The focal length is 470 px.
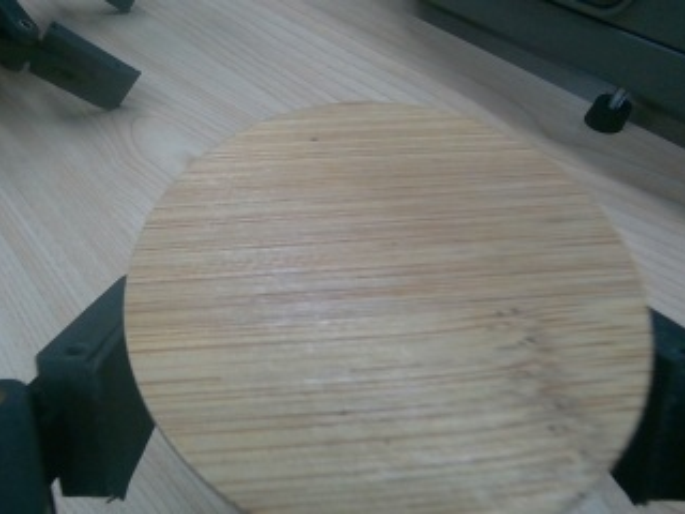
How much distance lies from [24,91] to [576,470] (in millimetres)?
271

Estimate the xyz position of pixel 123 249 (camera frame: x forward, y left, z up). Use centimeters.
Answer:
(16.2, 7.9, 0.3)

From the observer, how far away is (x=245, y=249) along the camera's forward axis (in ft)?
0.23

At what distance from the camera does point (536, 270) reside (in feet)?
0.24

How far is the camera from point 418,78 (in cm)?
23.0

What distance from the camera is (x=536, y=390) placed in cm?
6.3

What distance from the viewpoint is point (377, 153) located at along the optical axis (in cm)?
8.4

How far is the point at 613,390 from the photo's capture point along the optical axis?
6.4 centimetres

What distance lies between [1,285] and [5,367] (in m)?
0.03

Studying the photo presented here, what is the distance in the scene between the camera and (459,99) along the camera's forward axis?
0.22m

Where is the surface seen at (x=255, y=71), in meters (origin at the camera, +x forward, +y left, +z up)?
(0.237, 0.045, 0.096)

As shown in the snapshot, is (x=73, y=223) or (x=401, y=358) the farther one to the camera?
(x=73, y=223)

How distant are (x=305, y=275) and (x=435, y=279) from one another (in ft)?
0.06

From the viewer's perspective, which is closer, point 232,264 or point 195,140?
point 232,264

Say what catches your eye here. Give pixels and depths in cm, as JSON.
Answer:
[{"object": "wooden-lidded jar", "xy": [384, 311], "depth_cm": 6.7}]

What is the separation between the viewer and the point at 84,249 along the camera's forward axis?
0.16 metres

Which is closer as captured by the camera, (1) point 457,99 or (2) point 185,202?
(2) point 185,202

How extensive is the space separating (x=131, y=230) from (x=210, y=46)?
5.44 inches
